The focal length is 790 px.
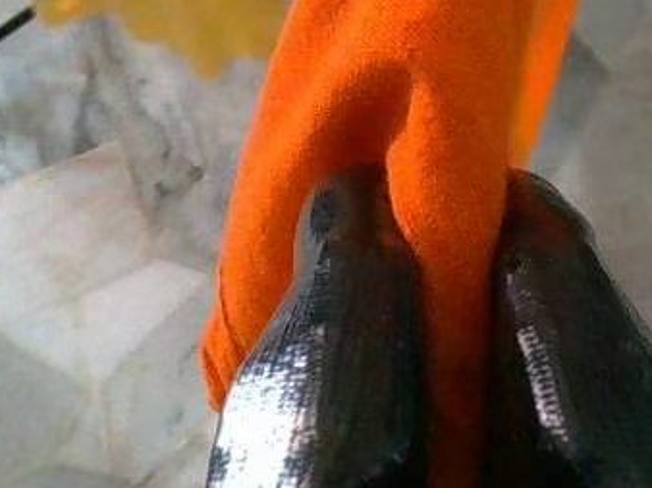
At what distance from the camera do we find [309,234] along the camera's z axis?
0.245ft

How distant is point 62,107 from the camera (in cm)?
109.3

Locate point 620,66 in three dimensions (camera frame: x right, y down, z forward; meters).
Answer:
(0.387, -0.233, 0.978)

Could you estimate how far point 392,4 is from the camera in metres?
0.082

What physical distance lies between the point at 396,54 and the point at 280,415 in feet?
0.132

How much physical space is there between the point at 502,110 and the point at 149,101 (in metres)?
1.044

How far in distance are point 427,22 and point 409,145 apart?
0.53 inches

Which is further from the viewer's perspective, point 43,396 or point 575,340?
point 43,396

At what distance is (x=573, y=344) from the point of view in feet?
0.200

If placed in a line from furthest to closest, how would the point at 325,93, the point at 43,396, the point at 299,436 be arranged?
the point at 43,396 > the point at 325,93 > the point at 299,436

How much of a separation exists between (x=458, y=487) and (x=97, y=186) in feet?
3.261

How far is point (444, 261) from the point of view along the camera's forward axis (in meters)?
0.071

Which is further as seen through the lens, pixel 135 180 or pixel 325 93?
pixel 135 180

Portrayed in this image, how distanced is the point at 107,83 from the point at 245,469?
43.76 inches

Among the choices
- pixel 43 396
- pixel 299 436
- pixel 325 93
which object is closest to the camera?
pixel 299 436

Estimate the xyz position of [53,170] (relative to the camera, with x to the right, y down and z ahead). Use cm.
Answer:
(-35.6, -9.8, 104.0)

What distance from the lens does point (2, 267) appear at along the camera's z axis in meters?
0.980

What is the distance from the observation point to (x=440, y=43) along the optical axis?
7.7cm

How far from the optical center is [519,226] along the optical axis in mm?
72

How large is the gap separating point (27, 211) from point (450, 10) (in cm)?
101.6

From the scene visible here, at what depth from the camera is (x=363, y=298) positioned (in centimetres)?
6.5

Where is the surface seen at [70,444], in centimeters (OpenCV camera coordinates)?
(-26.7, 20.8, 86.2)
